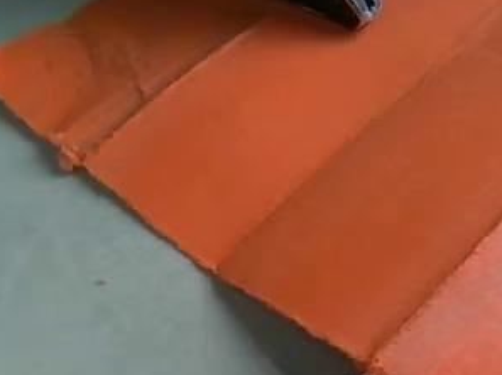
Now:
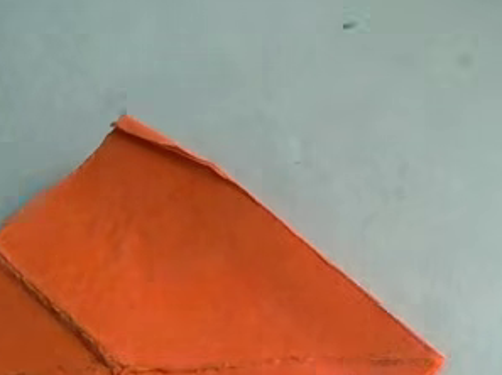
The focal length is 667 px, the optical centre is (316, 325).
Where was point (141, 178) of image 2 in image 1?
out of view
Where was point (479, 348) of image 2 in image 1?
out of view
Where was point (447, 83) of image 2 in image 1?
out of view
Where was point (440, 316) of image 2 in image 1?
out of view
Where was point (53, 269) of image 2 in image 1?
out of view
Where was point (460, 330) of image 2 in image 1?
out of view
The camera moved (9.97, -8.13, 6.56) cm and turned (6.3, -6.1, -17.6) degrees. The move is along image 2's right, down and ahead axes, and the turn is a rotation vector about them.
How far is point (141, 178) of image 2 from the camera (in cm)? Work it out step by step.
Match in image 1: out of view, so can't triangulate
Depth by eye ≈ 12.9 cm
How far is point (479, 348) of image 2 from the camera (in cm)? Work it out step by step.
Match in image 1: out of view, so can't triangulate
Depth by eye ≈ 11.4 cm
